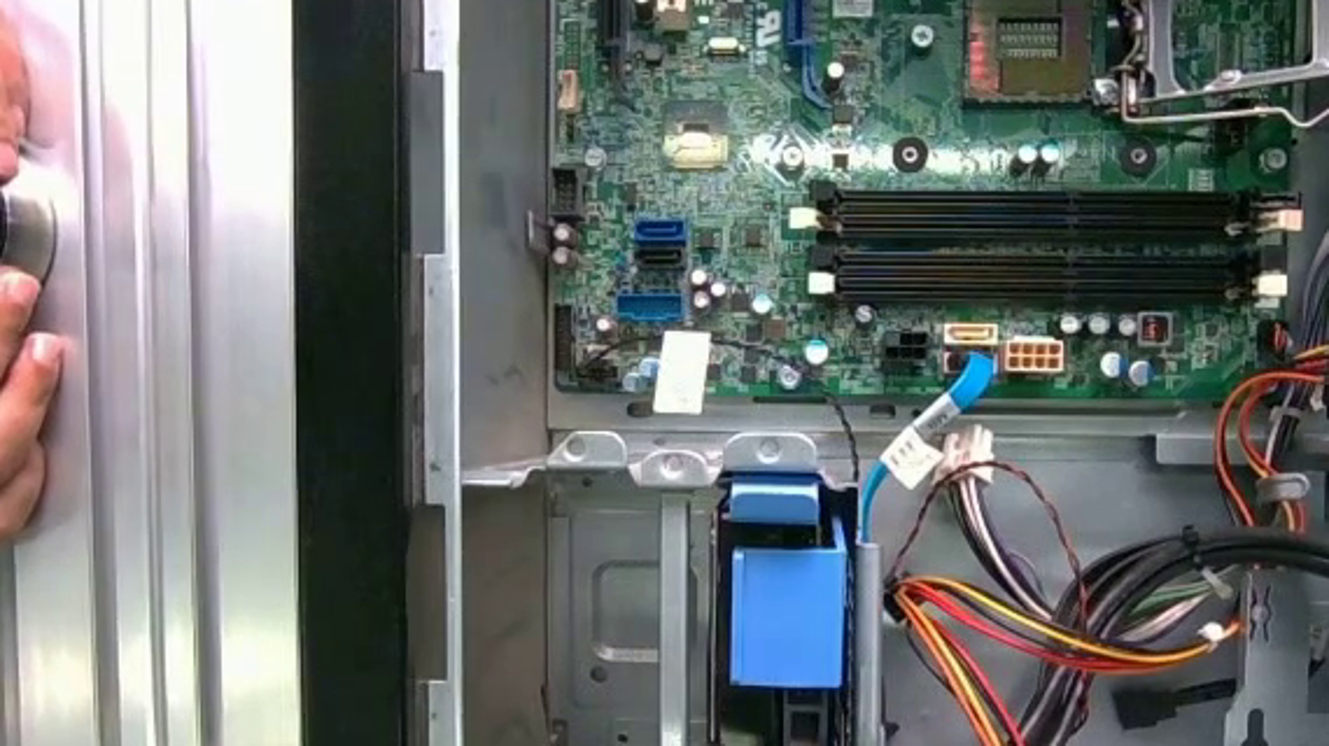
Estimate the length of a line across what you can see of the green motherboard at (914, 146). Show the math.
Physical span ≈ 24.6 cm
Endpoints: (553, 146), (1288, 146)
Span in the image = 1288 - 553 = 735 px
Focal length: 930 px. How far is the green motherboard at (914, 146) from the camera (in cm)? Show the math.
Depth = focal length · physical span / span in the image = 930 · 24.6 / 735 = 31.1 cm
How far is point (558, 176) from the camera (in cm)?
30.9
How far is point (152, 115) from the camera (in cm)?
33.8
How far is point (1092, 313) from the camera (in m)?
0.307
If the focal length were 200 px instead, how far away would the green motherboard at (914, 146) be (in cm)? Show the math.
Depth = focal length · physical span / span in the image = 200 · 24.6 / 735 = 6.7 cm
